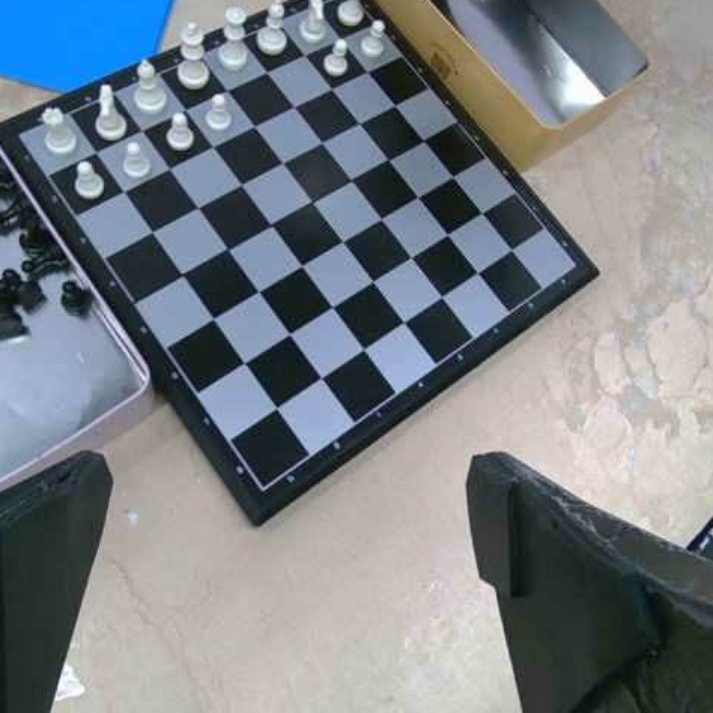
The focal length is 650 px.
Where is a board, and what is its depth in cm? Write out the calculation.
Position in the image: (331, 253)
Edges: (209, 83), (427, 400)
Span in pixels = √((427 − 209)² + (400 − 83)²) = 385 px
Actual span ≈ 24.7 cm
Depth = focal length × actual span / span in pixels = 650 × 24.7 / 385 = 41.7 cm
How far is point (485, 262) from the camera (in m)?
0.418
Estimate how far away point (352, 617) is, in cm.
35.3
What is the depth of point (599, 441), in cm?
41.3
